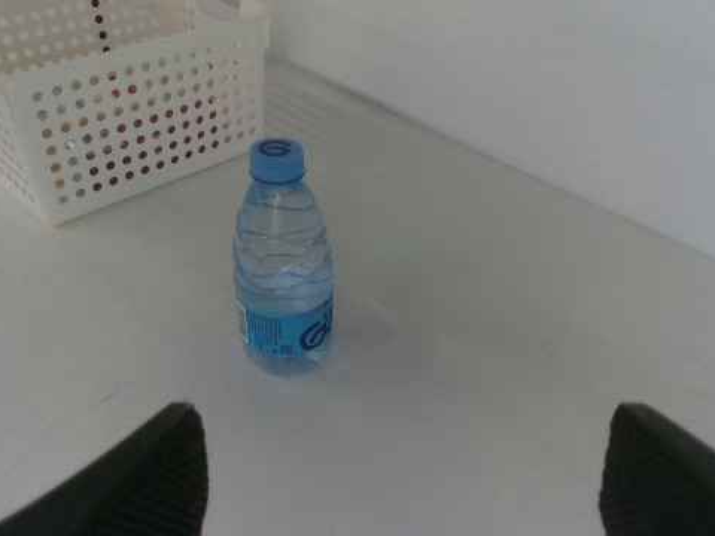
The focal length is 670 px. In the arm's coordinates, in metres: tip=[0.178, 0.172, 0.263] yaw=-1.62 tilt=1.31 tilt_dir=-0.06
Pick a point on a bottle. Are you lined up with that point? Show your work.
Bottle: at (283, 268)
Going straight down, the gripper lands: below the image
Error right in the image ≈ -0.056 m
Error up in the image ≈ 0.257 m
Image right, in the arm's axes = (cos(yaw), sin(yaw)) = (cos(-1.62), sin(-1.62)) = (-0.049, -0.999)
Image up, in the arm's axes = (-sin(yaw), cos(yaw)) = (0.999, -0.049)
Move = error right * image right + error up * image up = -0.056 * (-0.049, -0.999) + 0.257 * (0.999, -0.049) = (0.259, 0.043) m
Target = tip + move = (0.178, 0.172) + (0.259, 0.043) = (0.437, 0.215) m
Distance to move = sqrt(0.259^2 + 0.043^2) = 0.263 m
Lined up (within 0.02 m)? 0.263 >= 0.02, so no
